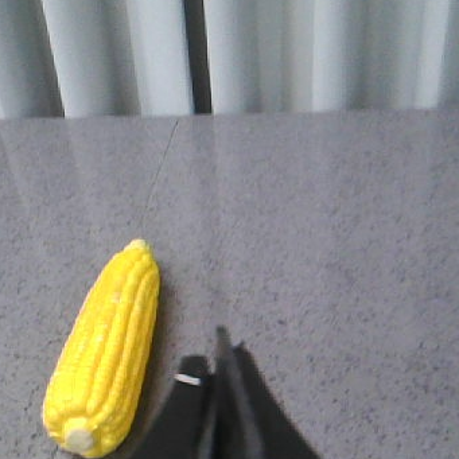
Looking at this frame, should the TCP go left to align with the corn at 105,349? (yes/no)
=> Yes
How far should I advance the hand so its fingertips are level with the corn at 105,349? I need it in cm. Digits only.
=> 22
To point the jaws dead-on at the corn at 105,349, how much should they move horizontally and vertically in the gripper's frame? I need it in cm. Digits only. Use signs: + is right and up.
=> [-6, -12]
